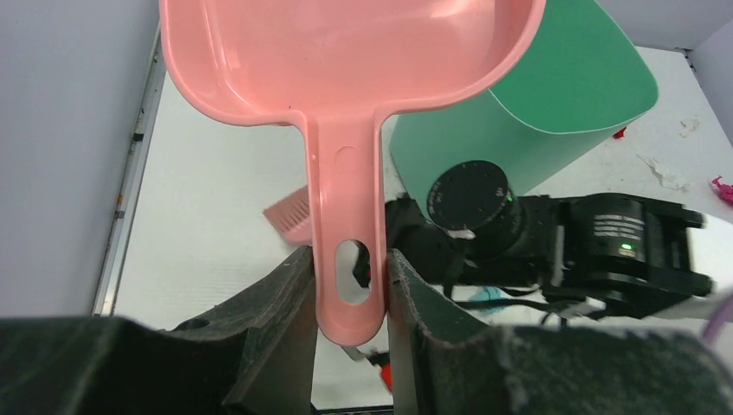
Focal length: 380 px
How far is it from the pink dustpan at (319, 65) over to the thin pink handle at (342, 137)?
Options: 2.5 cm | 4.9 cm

4.9 cm

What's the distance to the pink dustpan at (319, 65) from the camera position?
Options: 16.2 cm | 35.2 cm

16.2 cm

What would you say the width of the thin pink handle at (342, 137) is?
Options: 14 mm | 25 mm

25 mm

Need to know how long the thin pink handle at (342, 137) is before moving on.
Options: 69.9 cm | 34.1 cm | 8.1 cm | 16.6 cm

8.1 cm

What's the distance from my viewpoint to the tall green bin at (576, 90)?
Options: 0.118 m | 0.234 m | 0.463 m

0.463 m

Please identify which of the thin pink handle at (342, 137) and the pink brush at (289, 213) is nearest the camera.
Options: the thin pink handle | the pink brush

the thin pink handle

